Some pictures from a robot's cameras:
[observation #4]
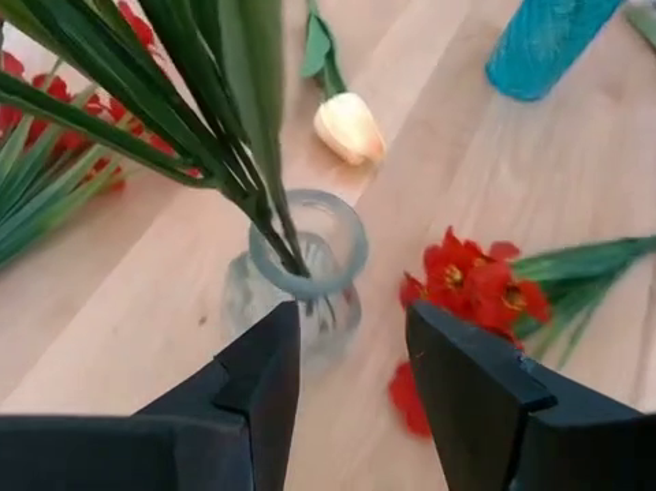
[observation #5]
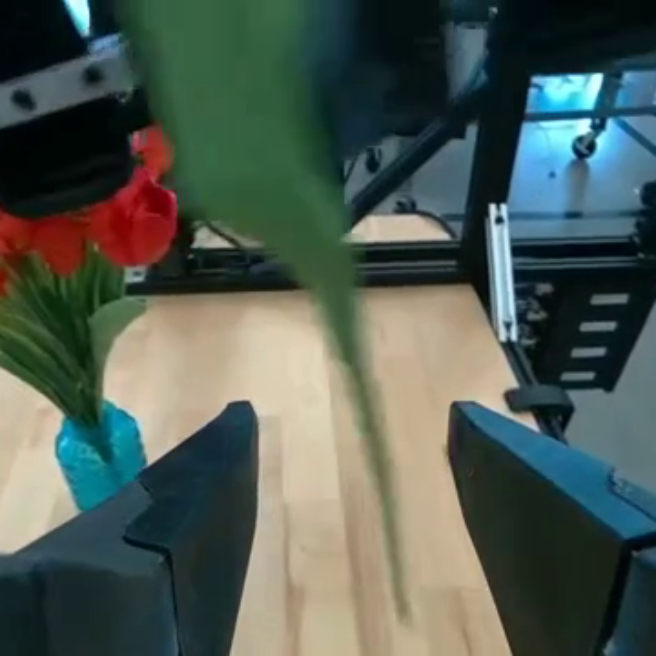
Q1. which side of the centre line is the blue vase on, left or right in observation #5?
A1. left

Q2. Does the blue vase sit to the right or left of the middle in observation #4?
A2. right

